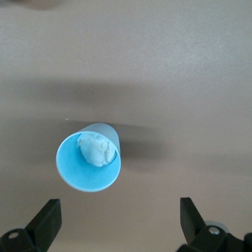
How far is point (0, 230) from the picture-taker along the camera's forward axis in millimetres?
368

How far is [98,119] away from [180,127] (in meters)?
0.122

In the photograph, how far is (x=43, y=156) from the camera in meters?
0.325

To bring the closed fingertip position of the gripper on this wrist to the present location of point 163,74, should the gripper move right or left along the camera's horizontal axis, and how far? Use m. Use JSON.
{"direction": "right", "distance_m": 0.056}

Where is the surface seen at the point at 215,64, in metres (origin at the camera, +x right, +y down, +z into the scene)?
(0.122, -0.083, 0.270)

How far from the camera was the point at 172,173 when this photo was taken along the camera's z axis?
1.041 feet

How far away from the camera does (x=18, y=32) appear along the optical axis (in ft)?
0.915

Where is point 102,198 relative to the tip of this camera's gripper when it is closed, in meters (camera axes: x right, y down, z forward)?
(-0.036, 0.059, 0.174)

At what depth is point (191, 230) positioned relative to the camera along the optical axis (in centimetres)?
11.6

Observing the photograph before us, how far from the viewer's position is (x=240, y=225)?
13.14 inches

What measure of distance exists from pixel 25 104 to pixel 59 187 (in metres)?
0.141

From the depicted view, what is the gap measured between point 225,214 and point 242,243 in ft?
0.895

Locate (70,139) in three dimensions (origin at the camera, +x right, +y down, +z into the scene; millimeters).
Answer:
(-68, 16, 254)

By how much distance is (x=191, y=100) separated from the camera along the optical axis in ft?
0.936

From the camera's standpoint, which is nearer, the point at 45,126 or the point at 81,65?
the point at 81,65

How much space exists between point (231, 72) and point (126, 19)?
0.516 feet

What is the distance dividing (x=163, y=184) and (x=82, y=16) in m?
0.271

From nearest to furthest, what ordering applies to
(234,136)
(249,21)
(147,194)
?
(249,21), (234,136), (147,194)

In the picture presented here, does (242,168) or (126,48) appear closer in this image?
(126,48)

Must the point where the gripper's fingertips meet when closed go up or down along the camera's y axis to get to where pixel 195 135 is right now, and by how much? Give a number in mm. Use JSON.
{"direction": "up", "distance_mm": 47}

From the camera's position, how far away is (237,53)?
0.868ft

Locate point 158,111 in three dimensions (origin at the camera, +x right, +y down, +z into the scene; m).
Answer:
(0.047, -0.022, 0.293)

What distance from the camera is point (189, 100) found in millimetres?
285

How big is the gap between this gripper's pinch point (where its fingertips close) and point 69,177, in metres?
0.113

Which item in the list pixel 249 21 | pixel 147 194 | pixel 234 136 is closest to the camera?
pixel 249 21

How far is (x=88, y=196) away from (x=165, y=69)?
23.6 cm
